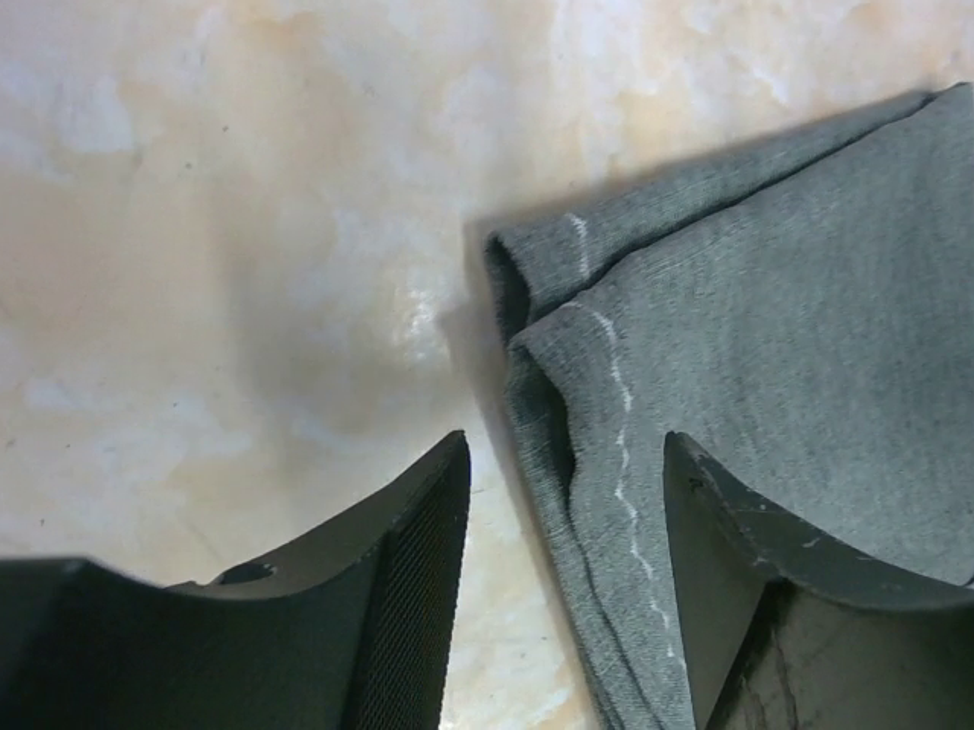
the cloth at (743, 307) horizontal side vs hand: Right
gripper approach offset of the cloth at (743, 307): 7.5 centimetres
